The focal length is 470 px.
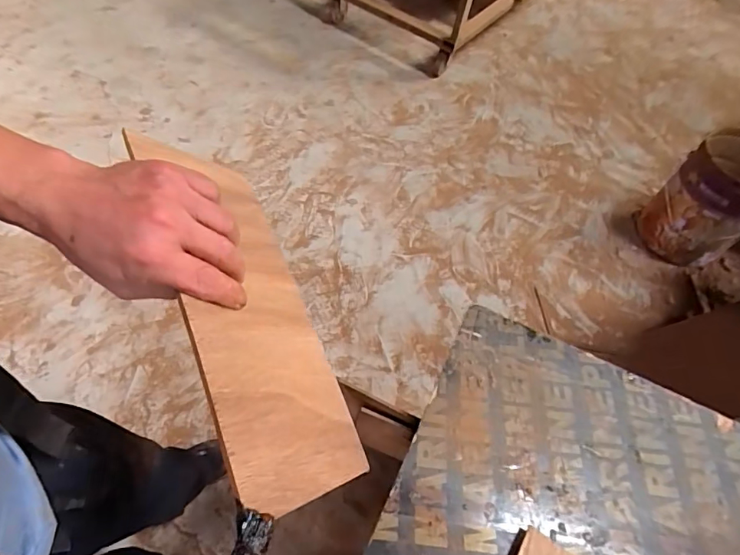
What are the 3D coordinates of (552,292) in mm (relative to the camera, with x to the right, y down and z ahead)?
(580, 48, 1565)

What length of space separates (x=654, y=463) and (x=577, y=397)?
0.092 meters

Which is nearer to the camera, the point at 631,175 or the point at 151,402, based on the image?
the point at 151,402

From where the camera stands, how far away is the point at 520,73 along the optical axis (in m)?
2.214

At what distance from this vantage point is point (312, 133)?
1842 millimetres

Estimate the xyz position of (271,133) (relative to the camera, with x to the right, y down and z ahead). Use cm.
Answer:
(-39.1, -57.0, 181.7)

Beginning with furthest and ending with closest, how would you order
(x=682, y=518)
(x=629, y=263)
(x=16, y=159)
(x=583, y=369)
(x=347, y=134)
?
(x=347, y=134) > (x=629, y=263) > (x=583, y=369) > (x=682, y=518) > (x=16, y=159)

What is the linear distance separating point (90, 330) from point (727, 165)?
6.499ft

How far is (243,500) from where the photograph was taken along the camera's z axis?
0.261m

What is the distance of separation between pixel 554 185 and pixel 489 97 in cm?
55.3

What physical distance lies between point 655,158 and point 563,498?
1963mm

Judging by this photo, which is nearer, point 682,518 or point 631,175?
point 682,518

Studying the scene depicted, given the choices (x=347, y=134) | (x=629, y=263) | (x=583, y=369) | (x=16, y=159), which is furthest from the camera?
(x=347, y=134)

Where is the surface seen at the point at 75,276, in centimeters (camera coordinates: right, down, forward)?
(-90.8, -0.4, 136.7)

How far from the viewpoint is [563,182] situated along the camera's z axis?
1.865m

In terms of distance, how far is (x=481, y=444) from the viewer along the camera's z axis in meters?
0.500

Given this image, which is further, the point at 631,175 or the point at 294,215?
the point at 631,175

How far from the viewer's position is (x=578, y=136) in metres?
2.041

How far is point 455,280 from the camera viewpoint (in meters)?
1.564

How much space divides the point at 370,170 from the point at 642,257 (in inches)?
38.92

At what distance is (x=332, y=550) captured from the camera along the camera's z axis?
42.86 inches

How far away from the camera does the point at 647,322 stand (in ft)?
5.070

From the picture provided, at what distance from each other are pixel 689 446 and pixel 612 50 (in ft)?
8.273
